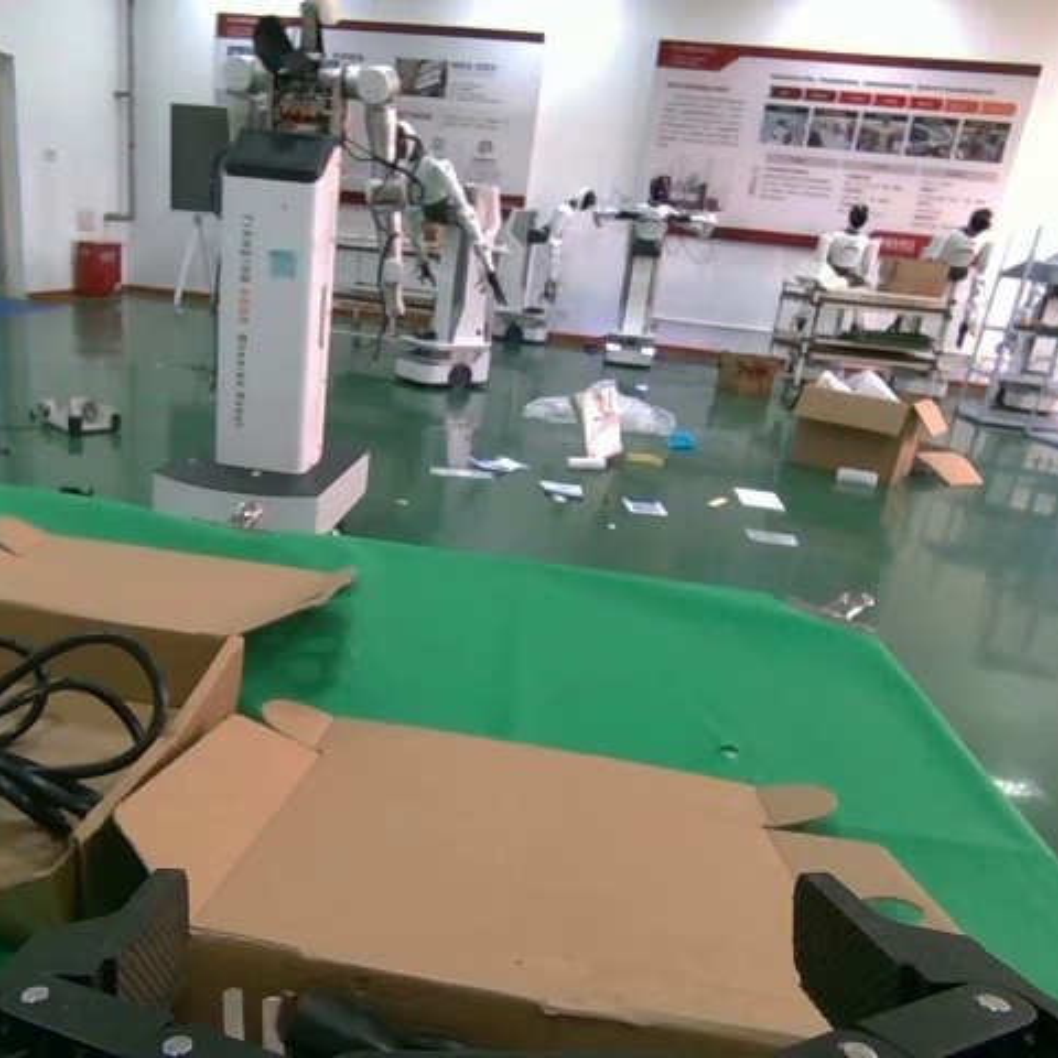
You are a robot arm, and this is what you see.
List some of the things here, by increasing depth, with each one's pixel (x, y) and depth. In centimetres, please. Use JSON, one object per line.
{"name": "open cardboard box", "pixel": [486, 893], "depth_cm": 33.8}
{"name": "white humanoid robot", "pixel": [272, 466], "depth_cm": 263.9}
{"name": "open cardboard box", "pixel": [834, 430], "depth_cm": 452.7}
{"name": "clear plastic bag", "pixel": [635, 415], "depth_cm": 492.5}
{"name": "white humanoid robot", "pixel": [455, 351], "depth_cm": 554.1}
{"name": "white humanoid robot", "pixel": [966, 250], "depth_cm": 597.3}
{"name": "white humanoid robot", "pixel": [849, 256], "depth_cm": 615.4}
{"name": "wall poster board", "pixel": [779, 144], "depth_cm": 621.9}
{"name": "wall poster board", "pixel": [470, 93], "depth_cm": 641.8}
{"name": "black tripod screen", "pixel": [199, 133], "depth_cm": 662.4}
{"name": "white humanoid robot", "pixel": [635, 340], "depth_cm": 665.0}
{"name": "red bin", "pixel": [98, 263], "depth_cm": 665.0}
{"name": "white humanoid robot", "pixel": [525, 320], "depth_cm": 676.2}

